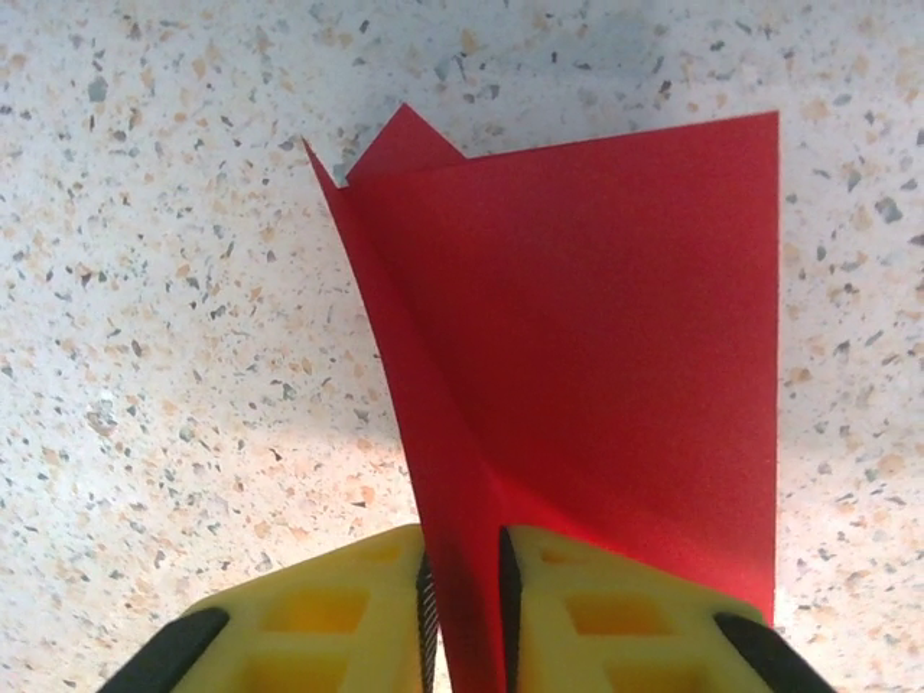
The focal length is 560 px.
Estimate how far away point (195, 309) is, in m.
0.12
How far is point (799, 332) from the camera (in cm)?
10.4
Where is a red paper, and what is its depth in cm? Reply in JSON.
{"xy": [569, 299], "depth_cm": 10.3}
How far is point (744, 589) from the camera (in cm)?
11.3
